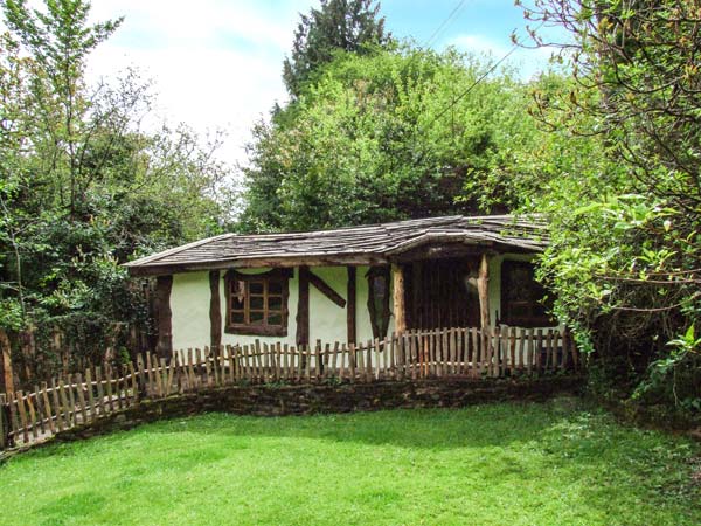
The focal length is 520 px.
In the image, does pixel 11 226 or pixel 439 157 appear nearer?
pixel 11 226

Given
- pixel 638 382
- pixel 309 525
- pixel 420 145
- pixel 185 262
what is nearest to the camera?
pixel 309 525

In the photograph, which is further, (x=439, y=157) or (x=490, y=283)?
(x=439, y=157)

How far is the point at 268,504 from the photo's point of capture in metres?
5.36

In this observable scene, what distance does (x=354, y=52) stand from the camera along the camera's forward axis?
3017cm

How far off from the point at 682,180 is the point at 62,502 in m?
6.96

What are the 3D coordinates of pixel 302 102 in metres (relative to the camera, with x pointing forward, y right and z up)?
(25.52, -2.39, 7.90)

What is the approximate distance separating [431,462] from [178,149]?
15624 mm

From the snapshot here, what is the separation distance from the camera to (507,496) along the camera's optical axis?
5.18 meters

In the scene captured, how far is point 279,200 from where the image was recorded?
22.1 metres

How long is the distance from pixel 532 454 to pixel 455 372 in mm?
2587

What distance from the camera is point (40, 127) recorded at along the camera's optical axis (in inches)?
520

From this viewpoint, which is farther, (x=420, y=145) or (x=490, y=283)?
(x=420, y=145)

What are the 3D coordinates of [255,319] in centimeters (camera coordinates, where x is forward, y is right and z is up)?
(1191, -219, -130)

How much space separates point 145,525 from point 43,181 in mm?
11112

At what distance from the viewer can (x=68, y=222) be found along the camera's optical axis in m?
13.2

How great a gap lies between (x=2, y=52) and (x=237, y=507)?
12206mm

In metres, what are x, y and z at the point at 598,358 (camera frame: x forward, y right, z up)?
(8.26, 3.95, -1.52)

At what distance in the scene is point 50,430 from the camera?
27.4ft

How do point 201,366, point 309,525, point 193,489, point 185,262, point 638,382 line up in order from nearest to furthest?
point 309,525
point 193,489
point 638,382
point 201,366
point 185,262

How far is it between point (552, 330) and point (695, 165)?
496cm

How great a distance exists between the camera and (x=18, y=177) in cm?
1153

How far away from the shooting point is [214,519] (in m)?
5.15
